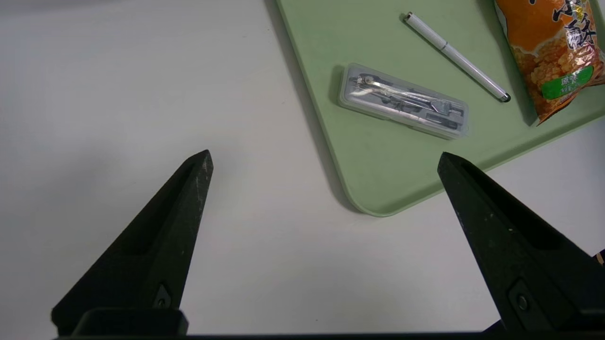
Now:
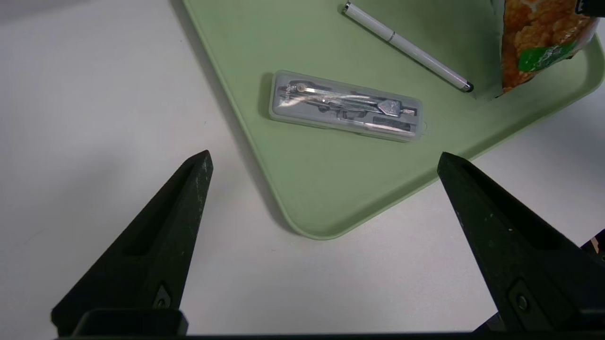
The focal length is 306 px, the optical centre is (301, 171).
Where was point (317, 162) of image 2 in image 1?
[375, 148]
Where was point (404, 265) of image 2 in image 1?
[444, 250]
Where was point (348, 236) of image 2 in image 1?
[397, 218]
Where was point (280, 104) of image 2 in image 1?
[351, 92]
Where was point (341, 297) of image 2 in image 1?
[388, 273]
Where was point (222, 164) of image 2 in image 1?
[295, 140]
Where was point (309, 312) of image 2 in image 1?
[360, 283]
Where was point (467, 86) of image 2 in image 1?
[505, 96]
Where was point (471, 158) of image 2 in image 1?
[505, 161]
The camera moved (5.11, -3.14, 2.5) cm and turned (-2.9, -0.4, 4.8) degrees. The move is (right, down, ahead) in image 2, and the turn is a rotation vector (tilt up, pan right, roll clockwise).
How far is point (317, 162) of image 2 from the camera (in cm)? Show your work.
Same point in image 1: (375, 148)
Lens distortion: small
Without the rotation = (375, 148) rotated by (2.9, 0.4, -4.8) degrees = (375, 126)
Disparity in x = 375 - 317 = 58 px
Pixels from centre = 375 - 301 = 74 px
Depth = (focal length * move right - pixels from centre * move ahead) / disparity = (306 * 5.11 - 74 * 2.5) / 58 = (1563.66 - 185) / 58 = 1378.66 / 58 = 23.8 cm
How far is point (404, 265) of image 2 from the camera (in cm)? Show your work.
Same point in image 1: (444, 250)
Lens distortion: small
Without the rotation = (444, 250) rotated by (2.9, 0.4, -4.8) degrees = (450, 222)
Disparity in x = 450 - 404 = 46 px
Pixels from centre = 450 - 301 = 149 px
Depth = (focal length * move right - pixels from centre * move ahead) / disparity = (306 * 5.11 - 149 * 2.5) / 46 = (1563.66 - 372.5) / 46 = 1191.16 / 46 = 25.9 cm
